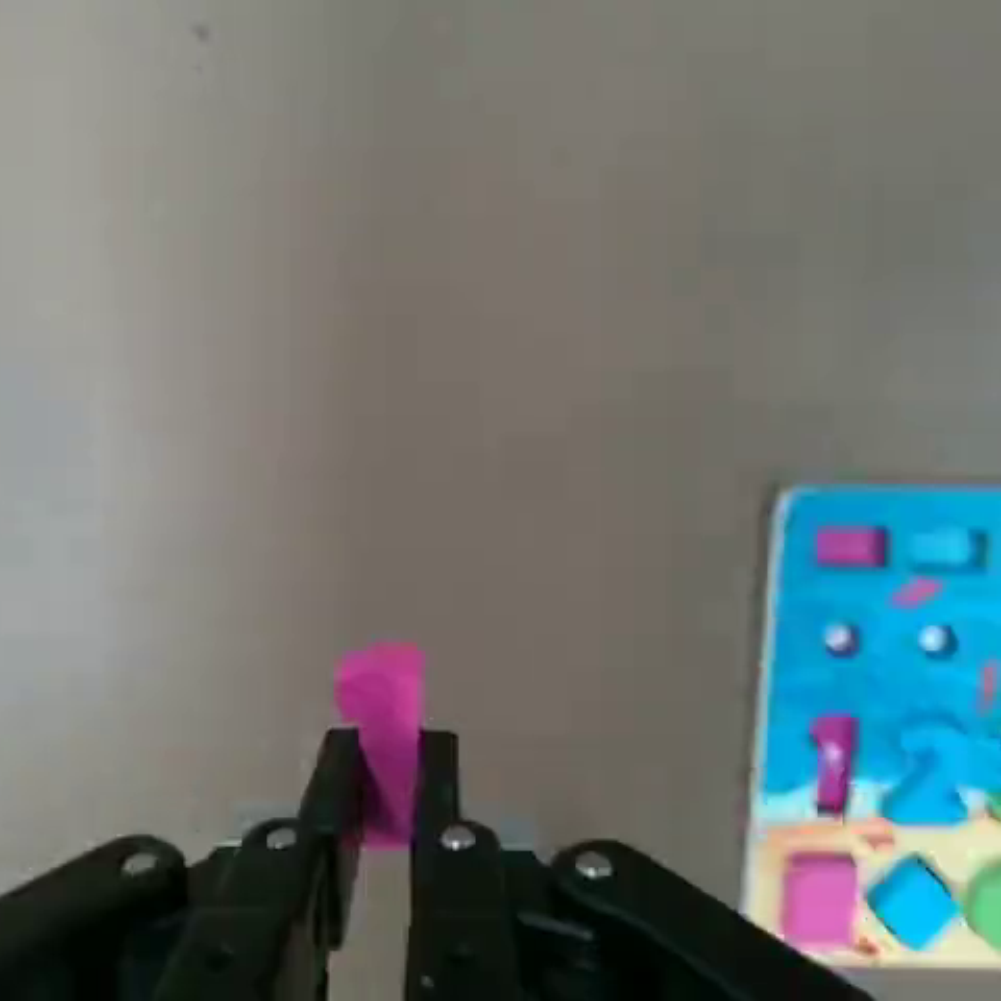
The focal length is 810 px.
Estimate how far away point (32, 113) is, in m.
0.26
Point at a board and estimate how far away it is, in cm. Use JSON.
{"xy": [926, 772], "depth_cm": 27.8}
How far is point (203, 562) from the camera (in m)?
0.28
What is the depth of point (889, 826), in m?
0.28
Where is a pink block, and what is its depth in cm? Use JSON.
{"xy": [820, 895], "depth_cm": 29.0}
